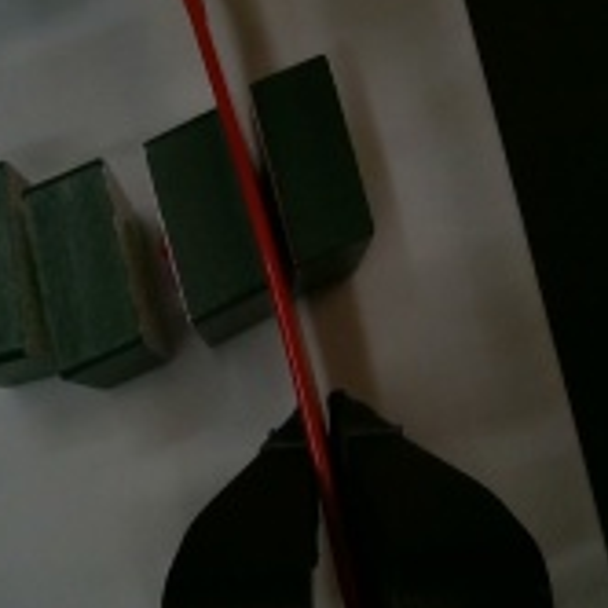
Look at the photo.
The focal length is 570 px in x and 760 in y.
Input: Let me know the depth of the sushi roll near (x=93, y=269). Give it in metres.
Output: The sushi roll near (x=93, y=269) sits about 0.144 metres away.
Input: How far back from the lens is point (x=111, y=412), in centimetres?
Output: Around 17.4 centimetres.
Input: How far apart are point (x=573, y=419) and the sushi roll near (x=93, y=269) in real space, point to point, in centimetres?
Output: Straight line: 14.6 centimetres.
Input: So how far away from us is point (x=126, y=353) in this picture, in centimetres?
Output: I'd say 14.4 centimetres.
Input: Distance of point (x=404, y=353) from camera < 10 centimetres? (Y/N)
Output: N
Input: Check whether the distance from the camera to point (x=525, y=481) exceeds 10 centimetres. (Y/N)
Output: Y
